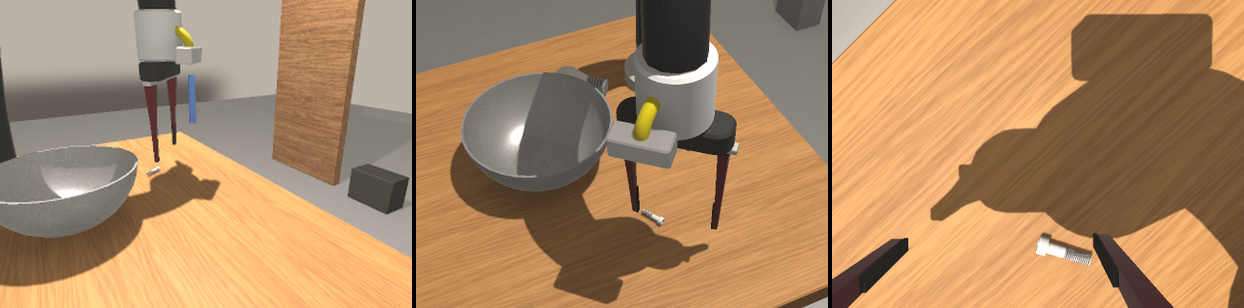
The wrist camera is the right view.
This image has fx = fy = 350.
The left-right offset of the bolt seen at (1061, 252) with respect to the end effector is 2.9 centimeters right.
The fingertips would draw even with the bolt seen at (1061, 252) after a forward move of 2.2 centimeters.
